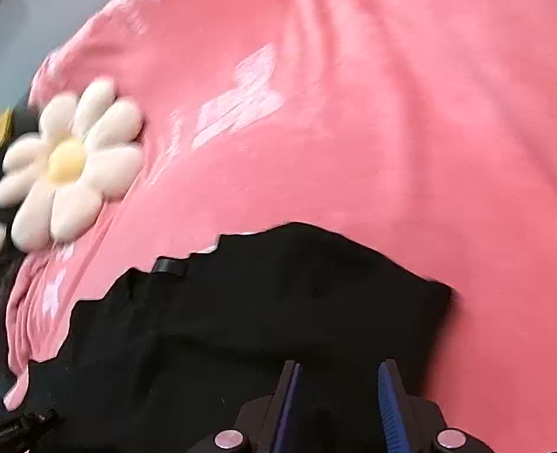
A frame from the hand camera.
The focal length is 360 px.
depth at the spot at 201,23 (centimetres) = 82.0
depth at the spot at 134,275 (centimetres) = 36.8
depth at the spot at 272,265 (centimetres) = 24.8
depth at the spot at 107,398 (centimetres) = 23.2
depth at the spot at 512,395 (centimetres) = 14.5
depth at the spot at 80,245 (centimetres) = 76.1
